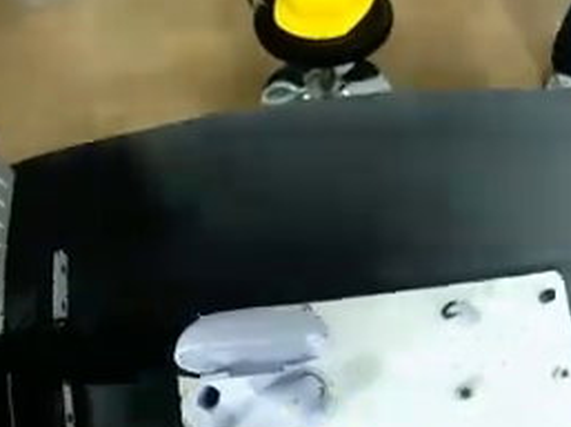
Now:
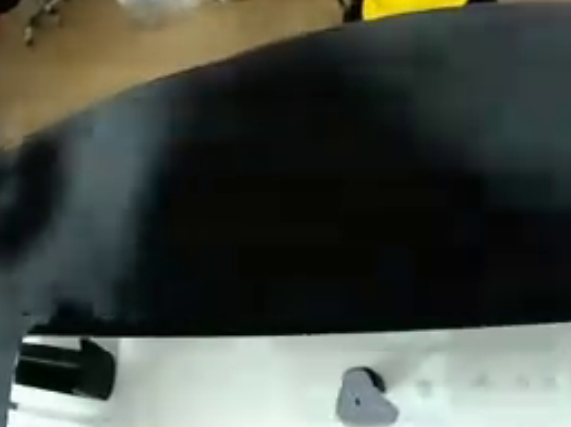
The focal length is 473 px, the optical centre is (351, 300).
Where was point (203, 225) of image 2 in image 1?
[320, 232]
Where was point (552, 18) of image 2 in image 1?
[502, 100]
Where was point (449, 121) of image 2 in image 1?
[456, 171]
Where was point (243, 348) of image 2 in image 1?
[378, 301]
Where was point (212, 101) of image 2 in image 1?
[292, 141]
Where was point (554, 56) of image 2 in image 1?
[505, 129]
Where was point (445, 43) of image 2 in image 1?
[444, 116]
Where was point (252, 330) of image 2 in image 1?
[374, 292]
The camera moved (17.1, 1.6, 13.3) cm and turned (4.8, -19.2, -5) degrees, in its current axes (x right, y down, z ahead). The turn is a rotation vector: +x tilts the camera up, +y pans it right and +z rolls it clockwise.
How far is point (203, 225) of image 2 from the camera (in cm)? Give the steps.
In image 1: (320, 232)
Lens distortion: too large to triangulate
Estimated depth ≈ 21.7 cm
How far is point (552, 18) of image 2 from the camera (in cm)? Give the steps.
In image 1: (502, 100)
Lens distortion: too large to triangulate
Estimated depth ≈ 20.6 cm
